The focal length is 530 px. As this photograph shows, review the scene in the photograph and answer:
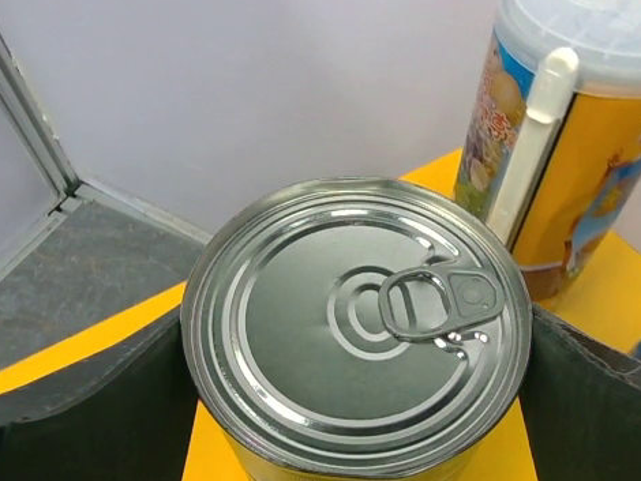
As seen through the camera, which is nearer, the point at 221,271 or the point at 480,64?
the point at 221,271

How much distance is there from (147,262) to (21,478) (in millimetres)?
674

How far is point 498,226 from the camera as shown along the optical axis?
191 mm

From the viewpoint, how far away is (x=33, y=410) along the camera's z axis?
7.9cm

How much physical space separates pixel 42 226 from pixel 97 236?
0.09 meters

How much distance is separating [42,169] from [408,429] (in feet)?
2.68

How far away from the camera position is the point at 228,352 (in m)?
0.12

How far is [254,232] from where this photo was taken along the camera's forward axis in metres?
0.13

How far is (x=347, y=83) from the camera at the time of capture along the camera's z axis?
43.2 cm

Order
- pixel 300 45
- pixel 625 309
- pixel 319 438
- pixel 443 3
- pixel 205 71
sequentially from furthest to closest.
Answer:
pixel 205 71, pixel 300 45, pixel 443 3, pixel 625 309, pixel 319 438

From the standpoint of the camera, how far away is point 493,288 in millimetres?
120

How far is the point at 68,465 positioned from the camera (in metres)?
0.08

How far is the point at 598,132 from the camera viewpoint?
0.15 metres

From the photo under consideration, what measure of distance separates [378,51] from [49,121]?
53.5cm

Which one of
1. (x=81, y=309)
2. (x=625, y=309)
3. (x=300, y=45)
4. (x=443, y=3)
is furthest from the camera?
(x=81, y=309)

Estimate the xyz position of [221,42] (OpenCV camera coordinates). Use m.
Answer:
(-0.084, -0.170, 0.472)

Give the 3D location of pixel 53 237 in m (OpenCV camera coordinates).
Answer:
(-0.358, -0.003, 0.746)

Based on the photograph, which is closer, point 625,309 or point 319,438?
point 319,438

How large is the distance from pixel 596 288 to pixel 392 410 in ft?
0.65

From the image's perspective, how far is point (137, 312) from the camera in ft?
0.84

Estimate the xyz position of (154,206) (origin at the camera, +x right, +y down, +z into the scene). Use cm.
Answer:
(-22.8, -4.7, 75.9)

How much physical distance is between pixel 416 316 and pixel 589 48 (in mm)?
89

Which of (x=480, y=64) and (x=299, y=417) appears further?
(x=480, y=64)
